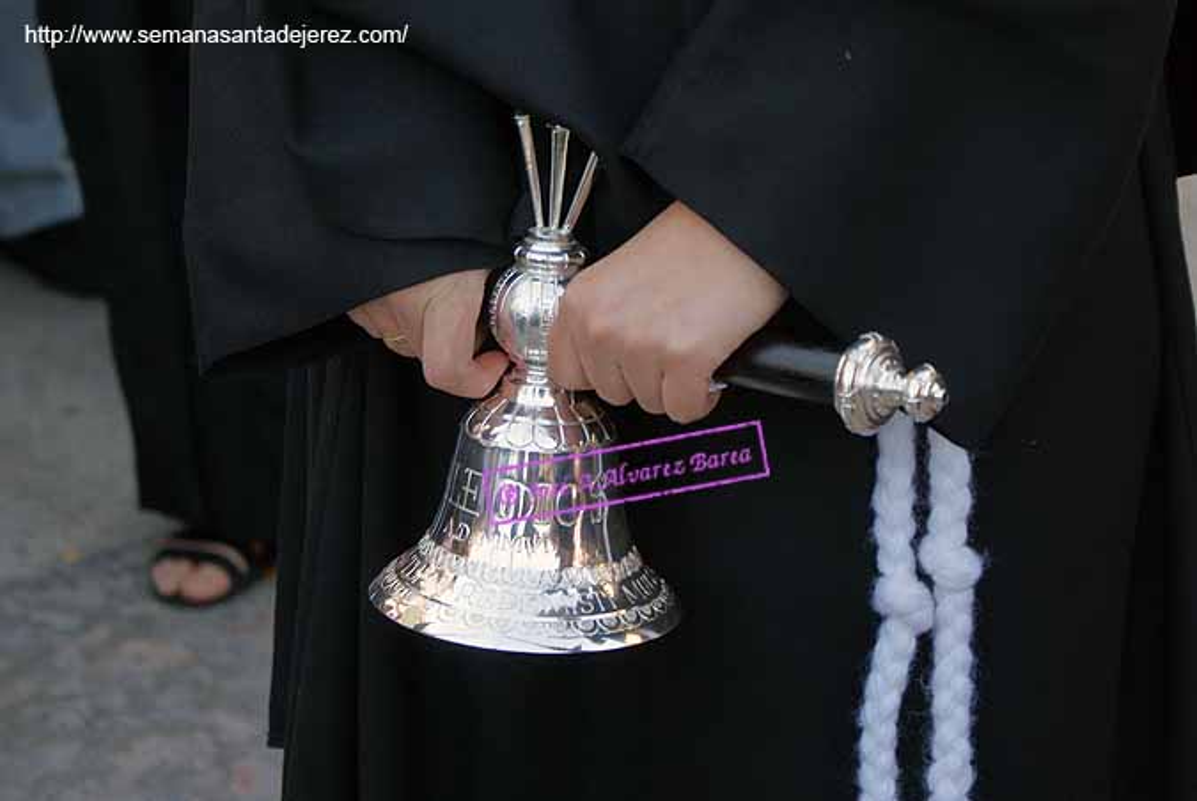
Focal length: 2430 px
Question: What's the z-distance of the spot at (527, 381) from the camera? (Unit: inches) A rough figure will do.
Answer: Somewhere near 42 in.

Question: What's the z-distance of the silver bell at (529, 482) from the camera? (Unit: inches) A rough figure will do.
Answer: Somewhere near 42 in.

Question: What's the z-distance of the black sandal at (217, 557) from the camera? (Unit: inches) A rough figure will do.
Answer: Somewhere near 92 in.

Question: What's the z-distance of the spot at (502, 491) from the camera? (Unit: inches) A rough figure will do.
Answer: Somewhere near 42 in.

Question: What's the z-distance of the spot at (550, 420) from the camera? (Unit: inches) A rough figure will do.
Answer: Somewhere near 42 in.

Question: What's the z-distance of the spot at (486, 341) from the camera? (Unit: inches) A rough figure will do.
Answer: Somewhere near 43 in.

